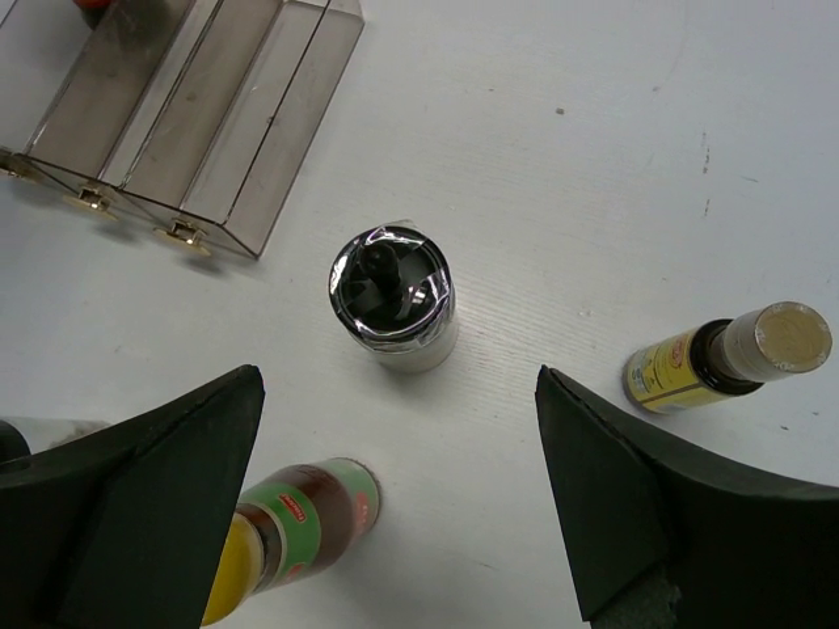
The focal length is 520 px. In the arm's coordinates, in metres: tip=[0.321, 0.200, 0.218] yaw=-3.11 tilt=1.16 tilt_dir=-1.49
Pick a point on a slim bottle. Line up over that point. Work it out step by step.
Slim bottle: at (302, 518)
Where the gripper would land: (442, 426)
Offset right in the picture ≈ -0.048 m
Offset up in the picture ≈ -0.045 m
Picture right, in the arm's axes = (cos(yaw), sin(yaw)) = (cos(-3.11), sin(-3.11)) = (-1.000, -0.032)
Picture up, in the arm's axes = (-sin(yaw), cos(yaw)) = (0.032, -1.000)
Move = offset right × picture right + offset up × picture up = -0.048 × (-1.000, -0.032) + (-0.045) × (0.032, -1.000) = (0.047, 0.047) m
Goal = tip + move = (0.321, 0.200) + (0.047, 0.047) = (0.368, 0.247) m
Distance to move = √(0.047² + 0.047²) = 0.066 m
Lined up before moving (within 0.02 m)? 0.066 ≥ 0.02, so no
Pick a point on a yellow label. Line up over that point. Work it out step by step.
Yellow label: at (662, 383)
Where the gripper would land: (442, 426)
Offset right in the picture ≈ 0.123 m
Offset up in the picture ≈ 0.019 m
Picture right, in the arm's axes = (cos(yaw), sin(yaw)) = (cos(-3.11), sin(-3.11)) = (-1.000, -0.032)
Picture up, in the arm's axes = (-sin(yaw), cos(yaw)) = (0.032, -1.000)
Move = offset right × picture right + offset up × picture up = 0.123 × (-1.000, -0.032) + 0.019 × (0.032, -1.000) = (-0.122, -0.023) m
Goal = tip + move = (0.321, 0.200) + (-0.122, -0.023) = (0.199, 0.177) m
Distance to move = √((-0.122)² + (-0.023)²) = 0.124 m
Lined up before moving (within 0.02 m)? 0.124 ≥ 0.02, so no
